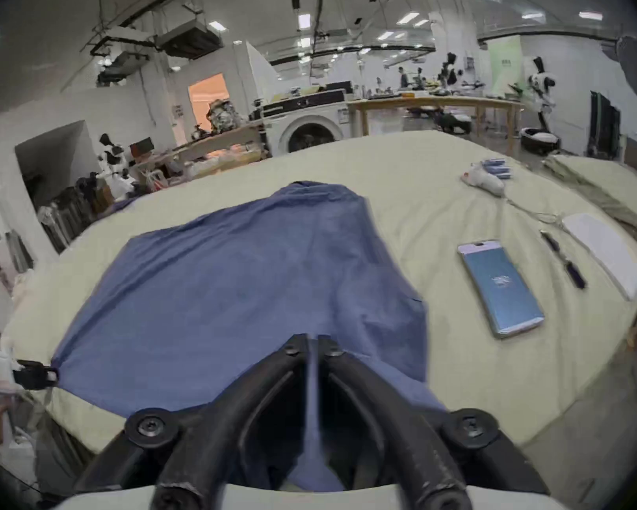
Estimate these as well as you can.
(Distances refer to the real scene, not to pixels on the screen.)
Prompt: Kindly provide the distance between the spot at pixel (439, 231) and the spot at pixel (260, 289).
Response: 296 millimeters

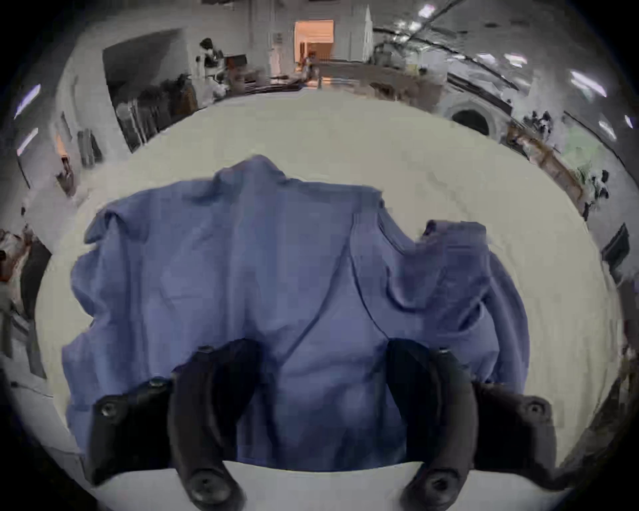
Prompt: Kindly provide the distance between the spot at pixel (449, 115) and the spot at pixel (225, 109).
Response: 1383 millimeters

